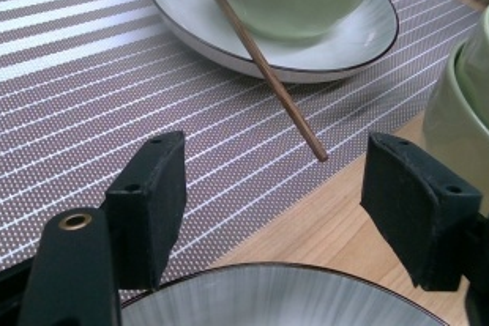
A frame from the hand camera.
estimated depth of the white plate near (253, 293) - 113 mm
